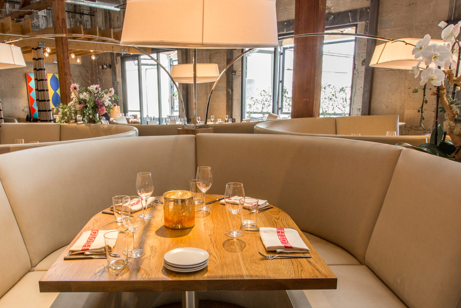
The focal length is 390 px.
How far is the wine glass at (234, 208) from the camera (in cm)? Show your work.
Endpoints: (234, 182), (233, 237)
Real span ≈ 22.7 cm
Span in pixels = sqrt((234 - 233)^2 + (237 - 182)^2) = 55 px
Distance = focal length * real span / span in pixels = 390 * 22.7 / 55 = 161.0 cm
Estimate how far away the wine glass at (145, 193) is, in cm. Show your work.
Endpoints: (145, 172), (145, 216)
Real span ≈ 19.5 cm
Span in pixels = 216 - 172 = 44 px
Distance = focal length * real span / span in pixels = 390 * 19.5 / 44 = 172.8 cm
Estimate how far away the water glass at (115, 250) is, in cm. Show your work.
Endpoints: (115, 230), (115, 270)
Real span ≈ 13.3 cm
Span in pixels = 270 - 230 = 40 px
Distance = focal length * real span / span in pixels = 390 * 13.3 / 40 = 129.7 cm
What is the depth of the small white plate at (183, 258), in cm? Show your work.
Endpoints: (163, 259), (208, 259)
Real span ≈ 14.3 cm
Span in pixels = 208 - 163 = 45 px
Distance = focal length * real span / span in pixels = 390 * 14.3 / 45 = 123.9 cm
